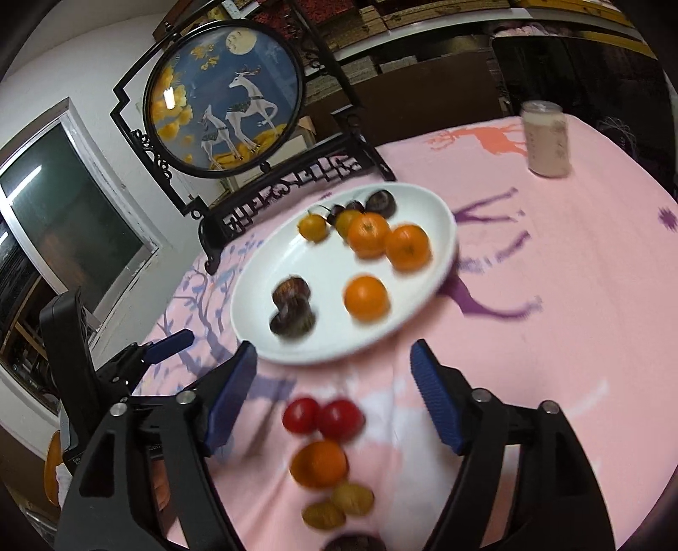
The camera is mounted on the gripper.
Input: Which of the orange at (365,295) or the round deer painting at (224,94) does not have the other one to its right, from the camera's view?
Output: the orange
Input: Would it be wrong to deny that the round deer painting at (224,94) is to the left of the orange at (365,295), from the camera's perspective?
Output: yes
Input: Which of the orange at (365,295) or the round deer painting at (224,94) could the wrist camera touch with a shorter straight move?
Output: the orange
Input: Applying a synthetic depth-of-field filter focused right near the lens, which would lose less detail, the orange at (365,295) or the round deer painting at (224,94)?
Output: the orange
